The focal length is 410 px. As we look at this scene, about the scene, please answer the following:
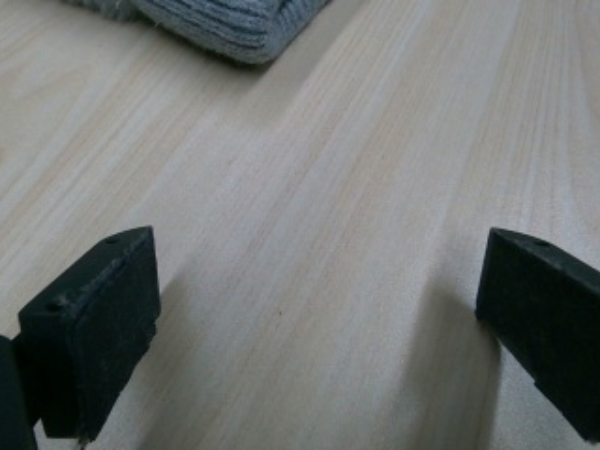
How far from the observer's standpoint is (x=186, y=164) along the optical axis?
0.403ft

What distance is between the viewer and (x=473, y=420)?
9.3 centimetres

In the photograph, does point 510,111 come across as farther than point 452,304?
Yes

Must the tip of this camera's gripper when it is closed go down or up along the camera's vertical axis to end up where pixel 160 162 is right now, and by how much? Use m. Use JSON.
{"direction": "up", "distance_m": 0.026}

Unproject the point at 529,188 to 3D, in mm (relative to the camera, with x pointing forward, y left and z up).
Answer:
(124, -69, 11)

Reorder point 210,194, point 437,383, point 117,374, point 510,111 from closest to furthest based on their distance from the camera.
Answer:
point 117,374 < point 437,383 < point 210,194 < point 510,111

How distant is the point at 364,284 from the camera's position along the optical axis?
107mm

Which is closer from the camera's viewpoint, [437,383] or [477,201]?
[437,383]

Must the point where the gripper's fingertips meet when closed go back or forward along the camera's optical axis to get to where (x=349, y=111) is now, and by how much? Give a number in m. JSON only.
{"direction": "forward", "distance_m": 0.023}

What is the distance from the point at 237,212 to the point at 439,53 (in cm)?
9.8

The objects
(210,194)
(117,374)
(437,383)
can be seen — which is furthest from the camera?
(210,194)

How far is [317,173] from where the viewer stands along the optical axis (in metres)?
0.123

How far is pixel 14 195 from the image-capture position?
0.114 meters

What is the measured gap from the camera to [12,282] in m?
0.102

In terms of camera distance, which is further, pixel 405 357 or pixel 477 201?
pixel 477 201

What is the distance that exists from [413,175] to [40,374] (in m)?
0.105

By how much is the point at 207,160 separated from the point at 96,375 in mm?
74

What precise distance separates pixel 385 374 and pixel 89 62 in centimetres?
14.1

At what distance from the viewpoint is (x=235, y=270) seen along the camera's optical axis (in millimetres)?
107

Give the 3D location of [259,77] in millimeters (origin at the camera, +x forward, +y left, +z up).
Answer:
(141, 14, 52)

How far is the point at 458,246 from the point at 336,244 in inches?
1.33

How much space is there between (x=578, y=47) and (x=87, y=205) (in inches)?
7.13

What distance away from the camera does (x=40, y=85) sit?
0.135 metres

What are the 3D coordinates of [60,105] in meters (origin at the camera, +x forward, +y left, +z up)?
(0.131, 0.080, 0.040)

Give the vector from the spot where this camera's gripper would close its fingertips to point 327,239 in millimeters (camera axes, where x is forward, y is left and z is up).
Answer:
(0, -2, 3)

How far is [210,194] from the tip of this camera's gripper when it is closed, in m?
0.036

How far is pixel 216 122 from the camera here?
0.429 ft
